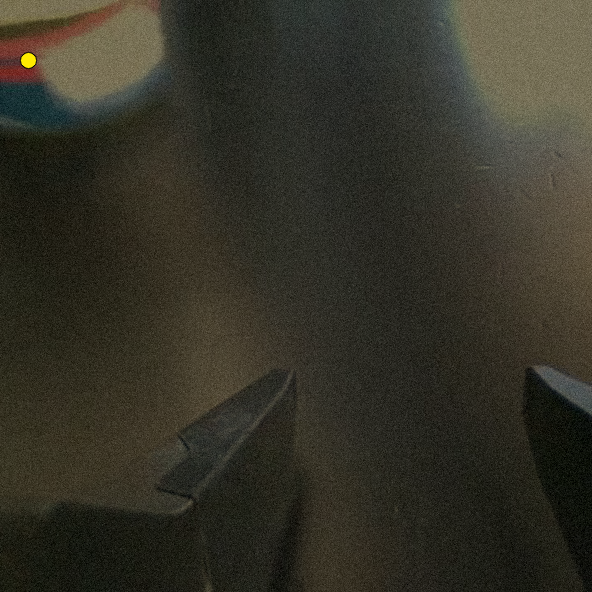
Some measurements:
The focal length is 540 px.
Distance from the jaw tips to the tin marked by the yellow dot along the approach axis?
10 cm.
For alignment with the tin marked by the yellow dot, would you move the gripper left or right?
Left.
